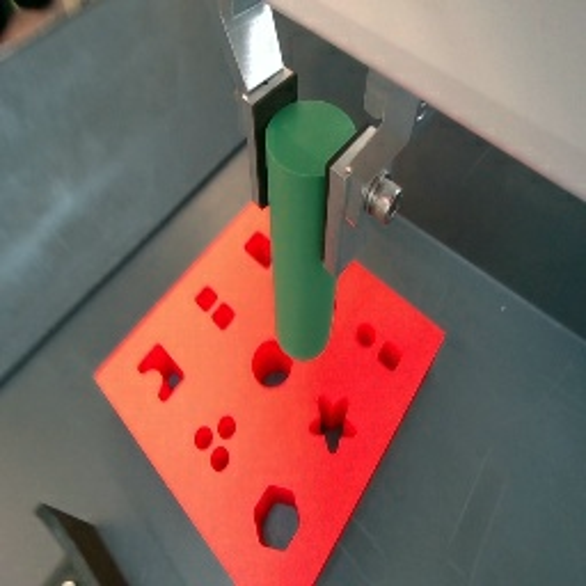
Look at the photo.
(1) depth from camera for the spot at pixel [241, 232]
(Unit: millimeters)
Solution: 386
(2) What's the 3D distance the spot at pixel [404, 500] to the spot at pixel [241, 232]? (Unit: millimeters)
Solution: 250
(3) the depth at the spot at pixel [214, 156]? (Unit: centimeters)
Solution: 50.0
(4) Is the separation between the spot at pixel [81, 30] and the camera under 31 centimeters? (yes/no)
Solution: no
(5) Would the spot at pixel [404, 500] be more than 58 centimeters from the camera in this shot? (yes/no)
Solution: no
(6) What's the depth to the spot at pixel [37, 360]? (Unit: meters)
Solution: 0.388
